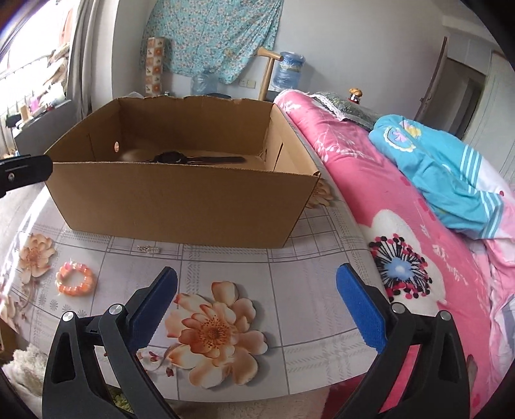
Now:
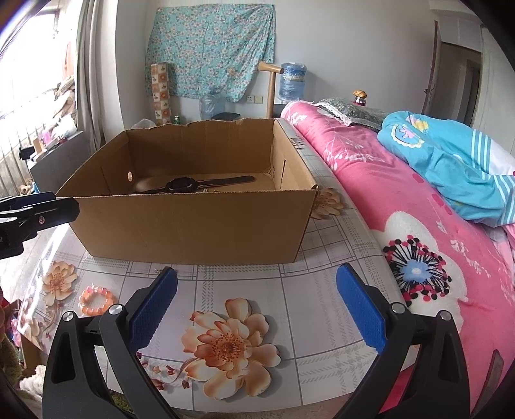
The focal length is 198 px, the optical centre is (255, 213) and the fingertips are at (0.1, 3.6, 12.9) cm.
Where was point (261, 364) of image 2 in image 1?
[248, 352]
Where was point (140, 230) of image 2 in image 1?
[126, 202]
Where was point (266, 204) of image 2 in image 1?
[263, 185]
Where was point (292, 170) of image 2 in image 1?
[290, 154]
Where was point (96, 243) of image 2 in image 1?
[77, 215]
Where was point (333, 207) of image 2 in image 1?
[323, 197]
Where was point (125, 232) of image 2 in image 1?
[109, 203]
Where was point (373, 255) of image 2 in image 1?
[360, 249]
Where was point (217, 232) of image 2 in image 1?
[209, 209]
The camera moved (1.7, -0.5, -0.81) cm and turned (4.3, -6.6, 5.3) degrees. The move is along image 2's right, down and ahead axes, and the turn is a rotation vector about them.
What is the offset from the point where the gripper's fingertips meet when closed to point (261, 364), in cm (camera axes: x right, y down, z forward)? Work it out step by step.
In image 1: (248, 352)
Lens distortion: significant, but it mostly cancels in the depth
Corrected for the turn = (248, 352) rotated by (-4.3, 6.6, -5.3) degrees = (286, 375)
Parallax in x = 286 - 261 = 25 px
Pixels from centre = 286 - 255 = 31 px
Depth = (focal length * move right - pixels from centre * move ahead) / parallax = (198 * 1.7 - 31 * (-0.81)) / 25 = (336.6 - (-25.11)) / 25 = 361.71 / 25 = 14.5 cm
Right of the camera ~ 0.6 cm
Down from the camera ~ 14.1 cm
From the fingertips = (right, down, depth) - fingertips = (0.6, 14.1, 14.5) - (0.1, 3.6, 12.9) = (0.5, 10.5, 1.6) cm
Between the fingers? no
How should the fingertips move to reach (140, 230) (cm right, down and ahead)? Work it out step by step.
In image 1: (126, 202)
Lens distortion: too large to triangulate
Depth by eye ~ 18.2 cm
Right of the camera ~ -12.0 cm
Down from the camera ~ 1.8 cm
From the fingertips = (right, down, depth) - fingertips = (-12.0, 1.8, 18.2) - (0.1, 3.6, 12.9) = (-12.1, -1.8, 5.3) cm
Between the fingers? no
